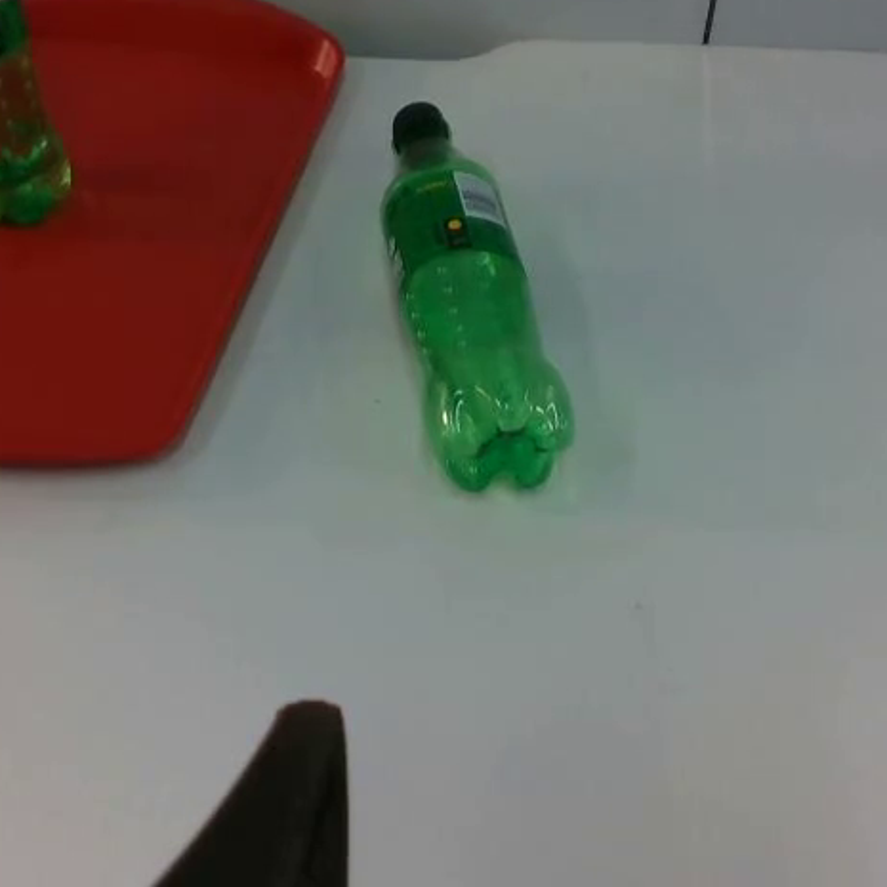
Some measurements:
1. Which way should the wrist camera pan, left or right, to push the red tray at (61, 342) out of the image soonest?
right
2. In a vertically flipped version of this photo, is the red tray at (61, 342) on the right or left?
left
